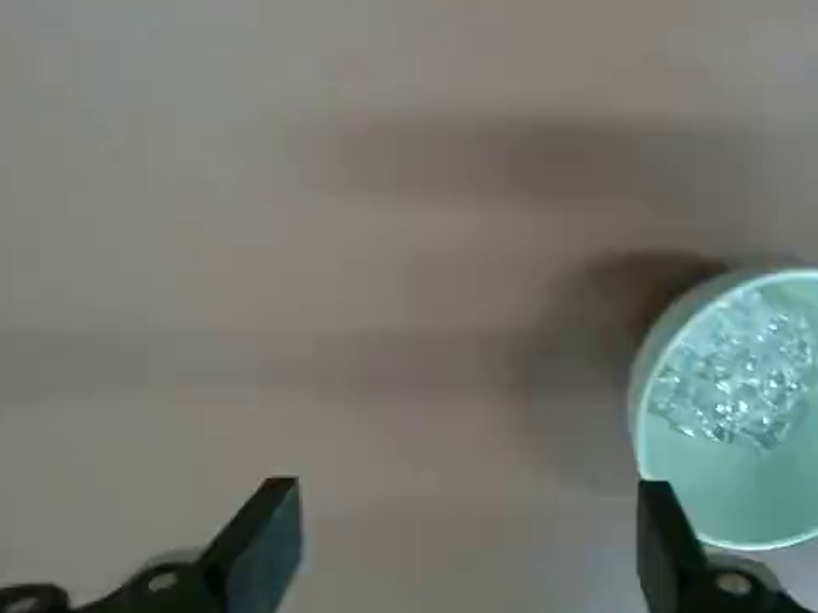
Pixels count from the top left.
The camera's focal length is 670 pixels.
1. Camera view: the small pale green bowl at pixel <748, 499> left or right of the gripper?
To bring the tool in line with the small pale green bowl at pixel <748, 499>, nudge it right.
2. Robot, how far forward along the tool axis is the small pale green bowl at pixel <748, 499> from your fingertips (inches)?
Measured along the approach axis, the fingertips are short of the small pale green bowl at pixel <748, 499> by 5.2 in.
